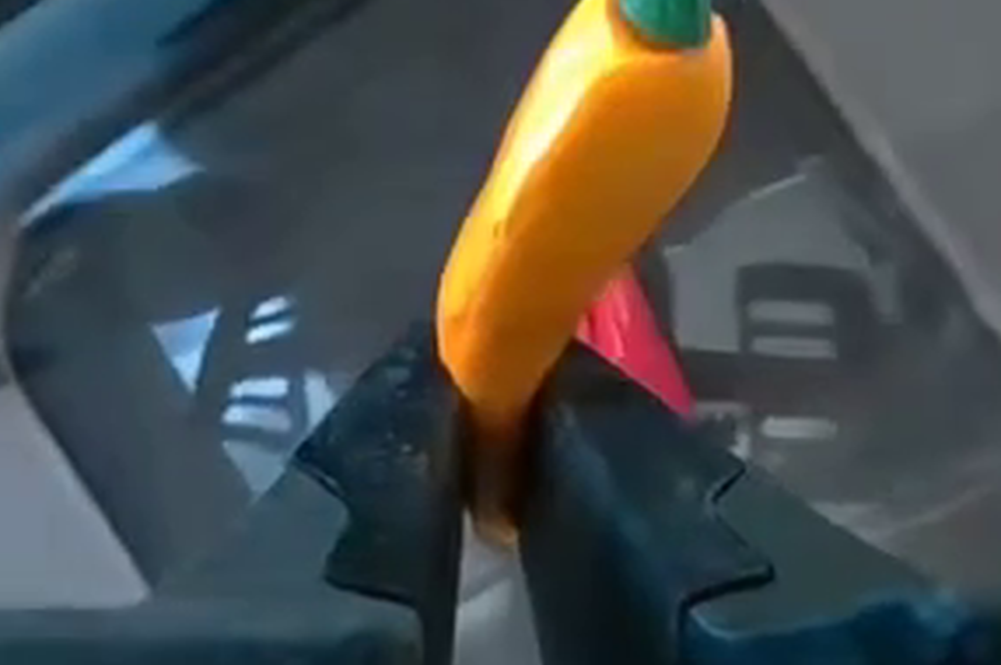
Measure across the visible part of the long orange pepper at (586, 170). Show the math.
Actual span: about 1.2 cm
Endpoints: (508, 128), (665, 213)
Span in pixels = sqrt((665 - 508)^2 + (213 - 128)^2) = 179 px
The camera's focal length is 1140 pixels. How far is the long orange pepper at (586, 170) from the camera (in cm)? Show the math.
Distance = focal length * actual span / span in pixels = 1140 * 1.2 / 179 = 7.6 cm
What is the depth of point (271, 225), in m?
0.166
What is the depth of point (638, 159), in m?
0.076
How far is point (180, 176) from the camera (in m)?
0.167
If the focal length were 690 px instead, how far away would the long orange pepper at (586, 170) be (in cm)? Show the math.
Distance = focal length * actual span / span in pixels = 690 * 1.2 / 179 = 4.6 cm
